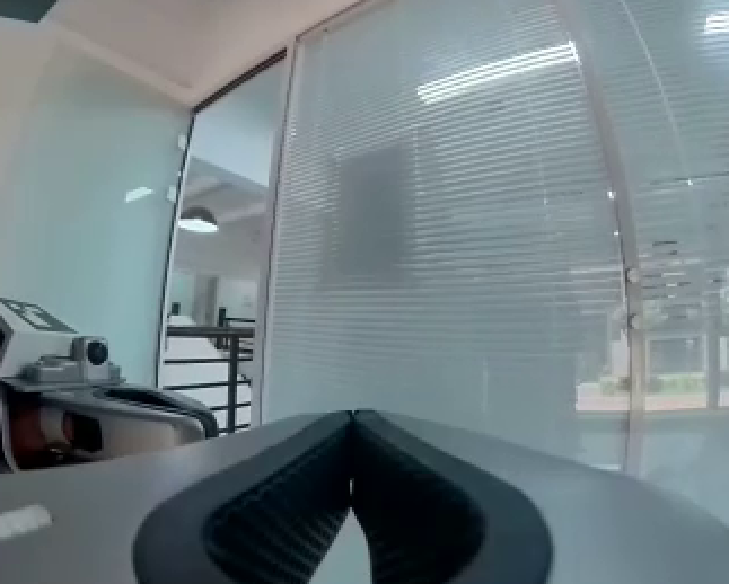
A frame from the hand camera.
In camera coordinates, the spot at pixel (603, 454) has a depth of 61.1 cm.
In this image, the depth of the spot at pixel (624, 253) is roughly 62.8 cm.
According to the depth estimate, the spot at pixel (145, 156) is 154.8 cm from the camera.
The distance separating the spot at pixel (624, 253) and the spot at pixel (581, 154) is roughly 25.8 cm.
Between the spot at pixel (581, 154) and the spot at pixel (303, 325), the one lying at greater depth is the spot at pixel (303, 325).
